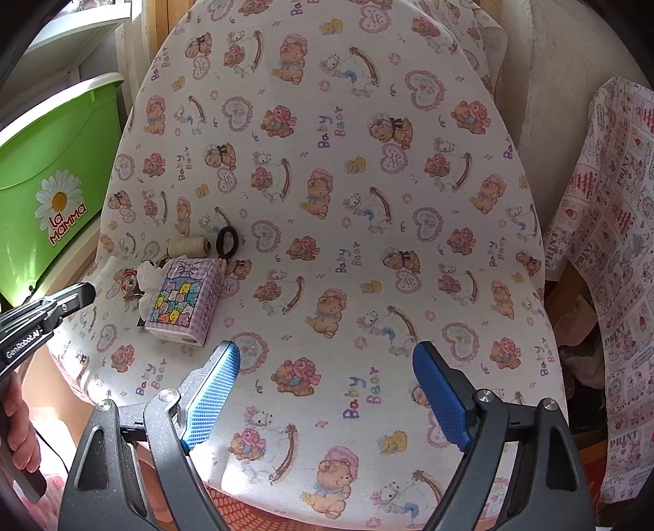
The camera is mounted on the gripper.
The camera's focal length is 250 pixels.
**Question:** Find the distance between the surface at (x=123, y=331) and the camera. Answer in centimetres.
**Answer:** 18.7

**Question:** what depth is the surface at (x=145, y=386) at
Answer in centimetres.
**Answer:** 15.1

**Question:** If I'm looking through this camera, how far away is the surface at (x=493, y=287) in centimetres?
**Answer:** 21.2

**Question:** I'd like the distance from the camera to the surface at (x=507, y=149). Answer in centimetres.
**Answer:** 15.6

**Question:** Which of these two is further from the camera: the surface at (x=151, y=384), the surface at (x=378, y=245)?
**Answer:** surface at (x=378, y=245)

